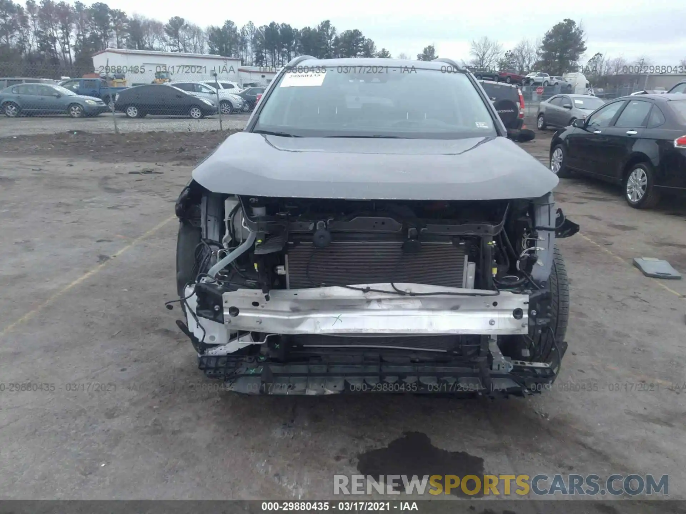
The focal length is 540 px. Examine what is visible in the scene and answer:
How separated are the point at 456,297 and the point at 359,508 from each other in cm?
106

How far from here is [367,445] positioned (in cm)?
285

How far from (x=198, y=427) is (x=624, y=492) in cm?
217

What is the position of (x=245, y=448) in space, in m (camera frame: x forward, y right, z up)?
(2.81, -0.50, -0.99)

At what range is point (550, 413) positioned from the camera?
3.15 meters

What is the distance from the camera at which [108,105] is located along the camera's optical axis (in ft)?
77.3

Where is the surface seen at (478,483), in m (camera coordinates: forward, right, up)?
(2.60, 0.65, -1.09)

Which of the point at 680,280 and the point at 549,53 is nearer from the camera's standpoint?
the point at 680,280

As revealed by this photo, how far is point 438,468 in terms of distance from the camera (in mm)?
2684

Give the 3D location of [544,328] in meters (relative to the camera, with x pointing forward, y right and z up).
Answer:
(2.93, 1.09, -0.39)

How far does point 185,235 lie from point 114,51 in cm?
4076

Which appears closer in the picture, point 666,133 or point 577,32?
point 666,133

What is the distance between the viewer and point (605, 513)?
8.00 feet

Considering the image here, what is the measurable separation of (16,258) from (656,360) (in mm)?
5839

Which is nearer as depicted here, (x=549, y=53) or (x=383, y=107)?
(x=383, y=107)

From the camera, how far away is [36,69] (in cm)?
1916

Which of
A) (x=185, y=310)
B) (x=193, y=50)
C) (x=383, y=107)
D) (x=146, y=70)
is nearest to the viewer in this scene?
(x=185, y=310)

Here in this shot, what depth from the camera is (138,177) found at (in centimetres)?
1002

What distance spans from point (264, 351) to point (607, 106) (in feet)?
27.5

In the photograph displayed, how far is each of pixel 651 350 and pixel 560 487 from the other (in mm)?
1818

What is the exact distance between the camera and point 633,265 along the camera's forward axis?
566cm

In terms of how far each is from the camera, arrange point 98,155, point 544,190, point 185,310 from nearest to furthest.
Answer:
1. point 544,190
2. point 185,310
3. point 98,155

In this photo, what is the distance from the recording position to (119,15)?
67250 millimetres
